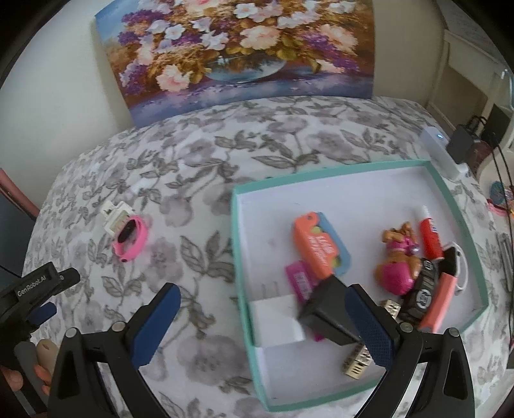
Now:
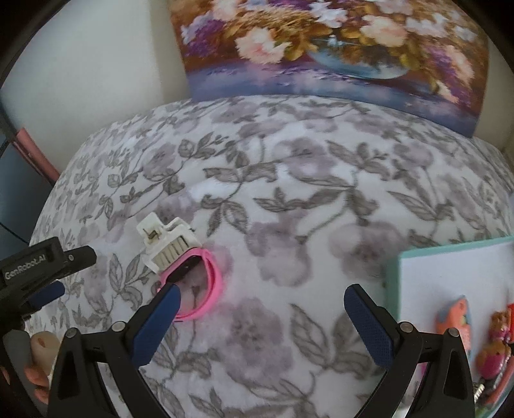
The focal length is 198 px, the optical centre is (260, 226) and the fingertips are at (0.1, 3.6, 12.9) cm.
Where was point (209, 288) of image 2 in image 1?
[139, 237]
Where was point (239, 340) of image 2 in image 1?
[154, 264]
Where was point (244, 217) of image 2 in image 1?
[159, 195]
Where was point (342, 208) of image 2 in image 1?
[214, 175]
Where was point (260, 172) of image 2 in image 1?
[169, 167]
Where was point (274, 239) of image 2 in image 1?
[173, 202]
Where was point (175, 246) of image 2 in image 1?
[122, 218]
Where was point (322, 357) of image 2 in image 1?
[200, 266]
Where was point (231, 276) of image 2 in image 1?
[151, 228]
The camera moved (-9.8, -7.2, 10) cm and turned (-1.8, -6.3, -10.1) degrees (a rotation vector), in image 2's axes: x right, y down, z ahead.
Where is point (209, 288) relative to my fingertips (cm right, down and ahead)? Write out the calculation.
Same point in image 1: (139, 237)
Lens distortion: too large to triangulate
Depth by eye ≈ 14.7 cm
Right of the camera ≈ -4.0 cm
Down from the camera ≈ 4.9 cm
Offset = (right, down, depth) - fingertips = (-4.0, 4.9, 14.7) - (0.1, 3.6, 12.9) = (-4.1, 1.3, 1.8) cm
Would the fingertips close on that exact spot? maybe
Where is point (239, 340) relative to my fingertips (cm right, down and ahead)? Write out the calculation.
Same point in image 1: (154, 264)
Lens distortion: too large to triangulate
Depth by eye ≈ 13.7 cm
Right of the camera ≈ -1.7 cm
Down from the camera ≈ 9.0 cm
Offset = (right, down, depth) - fingertips = (-1.7, 9.0, 13.7) - (0.1, 3.6, 12.9) = (-1.8, 5.4, 0.8) cm
Would the fingertips close on that exact spot? no
